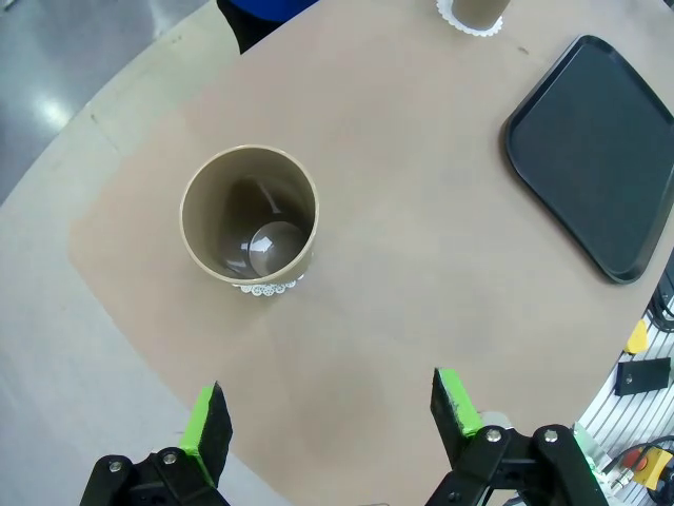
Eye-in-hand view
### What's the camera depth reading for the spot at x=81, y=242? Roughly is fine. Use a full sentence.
The spot at x=81, y=242 sits 373mm from the camera.

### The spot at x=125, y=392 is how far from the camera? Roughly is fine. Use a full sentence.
The z-distance from the camera to the spot at x=125, y=392 is 1175mm.

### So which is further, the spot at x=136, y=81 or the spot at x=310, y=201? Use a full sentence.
Of the spot at x=136, y=81 and the spot at x=310, y=201, the more remote from the camera is the spot at x=136, y=81.

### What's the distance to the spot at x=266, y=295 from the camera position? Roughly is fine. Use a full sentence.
In camera coordinates, the spot at x=266, y=295 has a depth of 373mm.

